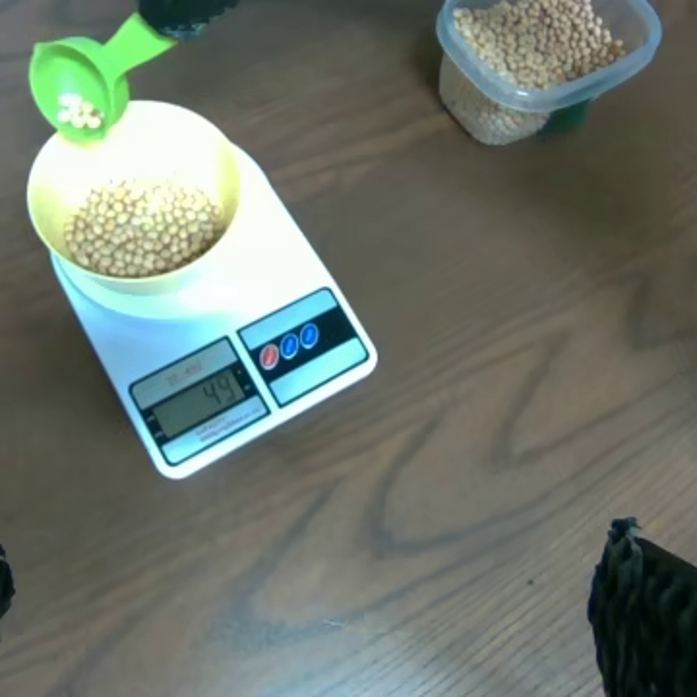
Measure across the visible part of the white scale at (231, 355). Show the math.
True size ≈ 14.8 cm
Opposite edges: (110, 375), (316, 256)
Size in the image = √((316 − 110)² + (375 − 256)²) = 238 px
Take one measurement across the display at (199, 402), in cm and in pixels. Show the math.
True size ≈ 5.2 cm
Opposite edges: (158, 424), (237, 382)
Size in the image = √((237 − 158)² + (424 − 382)²) = 89 px
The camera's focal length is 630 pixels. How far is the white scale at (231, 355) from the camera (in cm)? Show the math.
Distance from the camera = focal length × true size ÷ size in the image = 630 × 14.8 ÷ 238 = 39.2 cm
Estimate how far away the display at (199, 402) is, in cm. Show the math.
Distance from the camera = focal length × true size ÷ size in the image = 630 × 5.2 ÷ 89 = 36.8 cm
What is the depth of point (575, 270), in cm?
45.3
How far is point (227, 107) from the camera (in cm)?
47.8
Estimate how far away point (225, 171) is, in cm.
37.1
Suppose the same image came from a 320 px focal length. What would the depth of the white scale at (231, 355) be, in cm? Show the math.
Distance from the camera = focal length × true size ÷ size in the image = 320 × 14.8 ÷ 238 = 19.9 cm
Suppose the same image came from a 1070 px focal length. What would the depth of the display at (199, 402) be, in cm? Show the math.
Distance from the camera = focal length × true size ÷ size in the image = 1070 × 5.2 ÷ 89 = 62.5 cm
